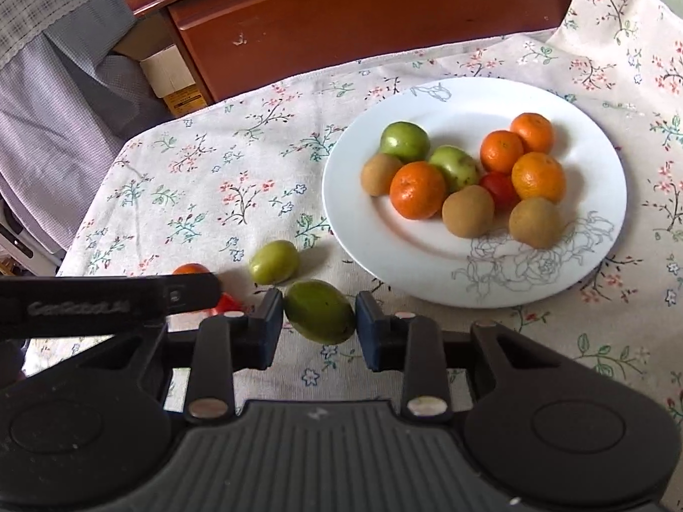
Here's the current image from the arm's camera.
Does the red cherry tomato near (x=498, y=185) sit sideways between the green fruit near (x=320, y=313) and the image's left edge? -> no
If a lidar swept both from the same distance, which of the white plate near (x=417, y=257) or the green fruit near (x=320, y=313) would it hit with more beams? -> the white plate
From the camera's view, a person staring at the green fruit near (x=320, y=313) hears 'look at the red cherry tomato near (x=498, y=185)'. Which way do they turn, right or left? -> right
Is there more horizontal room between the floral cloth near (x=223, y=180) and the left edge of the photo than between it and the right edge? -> no
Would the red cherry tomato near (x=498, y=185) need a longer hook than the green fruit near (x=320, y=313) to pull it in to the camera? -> yes
